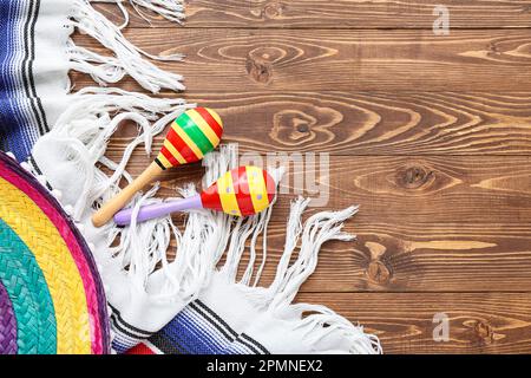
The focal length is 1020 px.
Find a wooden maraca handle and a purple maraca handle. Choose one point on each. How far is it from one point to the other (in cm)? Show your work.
Wooden maraca handle: pixel (125, 195), depth ~ 126.1 cm
Purple maraca handle: pixel (158, 210), depth ~ 127.0 cm
Offset across the image ~ 4.4 cm
Depth offset = 127.0 - 126.1 = 0.9 cm
Straight-line distance = sqrt(offset across the image**2 + depth offset**2) = sqrt(4.4**2 + 0.9**2) = 4.5 cm
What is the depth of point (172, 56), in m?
1.321
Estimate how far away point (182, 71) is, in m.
1.321
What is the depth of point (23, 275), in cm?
118.3
